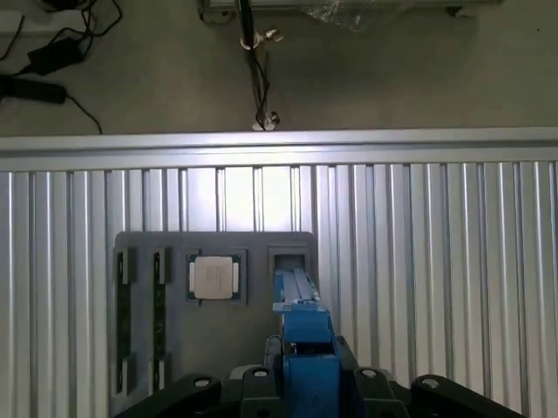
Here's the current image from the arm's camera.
Input: Give me the depth of the spot at (515, 208). [centimeters]
Output: It's roughly 37.1 centimetres from the lens.
Input: The spot at (496, 273) is less than 48 centimetres from camera, true? Return a boolean.
Output: true
Input: Quick one: depth of the spot at (64, 274) (centimeters)?
Output: About 35.9 centimetres.
Input: The spot at (154, 88) and the spot at (358, 137): which of them is farther from the lens?
Output: The spot at (154, 88) is further.
Input: Is the spot at (108, 82) less than 80 centimetres from the camera? Return a boolean.
Output: false
Input: The spot at (186, 61) is how far from the camera (centimeters)?
Output: The spot at (186, 61) sits about 122.2 centimetres away.
